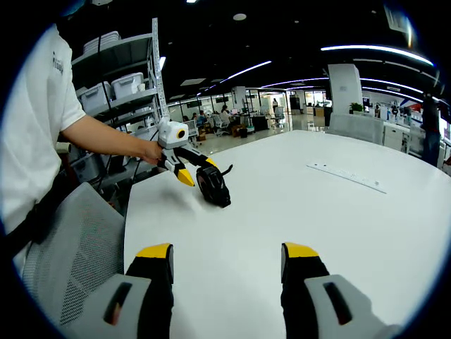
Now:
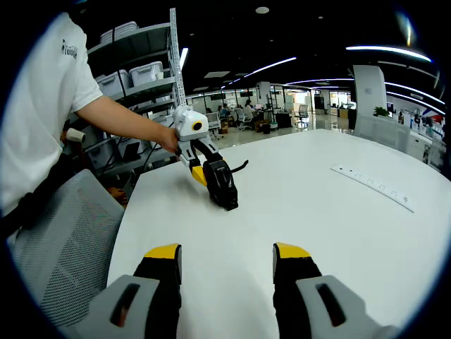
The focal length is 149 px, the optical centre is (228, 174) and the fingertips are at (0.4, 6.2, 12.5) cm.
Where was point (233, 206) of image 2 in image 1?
[227, 203]
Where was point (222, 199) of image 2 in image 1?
[217, 198]
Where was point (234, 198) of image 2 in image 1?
[227, 196]
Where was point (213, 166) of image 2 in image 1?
[207, 171]
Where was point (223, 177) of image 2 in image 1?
[216, 180]
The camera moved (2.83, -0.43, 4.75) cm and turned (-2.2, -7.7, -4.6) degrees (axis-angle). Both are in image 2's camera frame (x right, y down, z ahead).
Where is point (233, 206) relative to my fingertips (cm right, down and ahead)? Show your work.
In image 1: (227, 203)
Lens distortion: small
With the camera's turn undone = (227, 203) rotated by (2.2, 7.7, 4.6) degrees = (245, 198)
Disparity in x = 245 - 233 = 12 px
Pixels from centre = 245 - 228 = 17 px
Depth = (focal length * move right - pixels from centre * move ahead) / disparity = (149 * 2.83 - 17 * 4.75) / 12 = (421.67 - 80.75) / 12 = 340.92 / 12 = 28.4 cm
Right of the camera = (x - centre x) * depth / focal length = (233 - 228) * 28.4 / 149 = 1.0 cm
Down from the camera = (y - centre y) * depth / focal length = (206 - 174) * 28.4 / 149 = 6.1 cm
Offset = (right, down, depth) - fingertips = (1.0, 6.1, 28.4) - (0.4, 6.2, 12.5) = (0.6, -0.1, 15.9) cm
Would the fingertips close on that exact spot? no
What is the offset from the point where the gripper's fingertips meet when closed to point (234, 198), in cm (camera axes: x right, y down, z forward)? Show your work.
In image 1: (227, 196)
Lens distortion: too large to triangulate
Depth by eye ~ 28.3 cm
Right of the camera = (x - centre x) * depth / focal length = (234 - 228) * 28.3 / 149 = 1.1 cm
Down from the camera = (y - centre y) * depth / focal length = (198 - 174) * 28.3 / 149 = 4.6 cm
Offset = (right, down, depth) - fingertips = (1.1, 4.6, 28.3) - (0.4, 6.2, 12.5) = (0.7, -1.6, 15.8) cm
Would the fingertips close on that exact spot? no
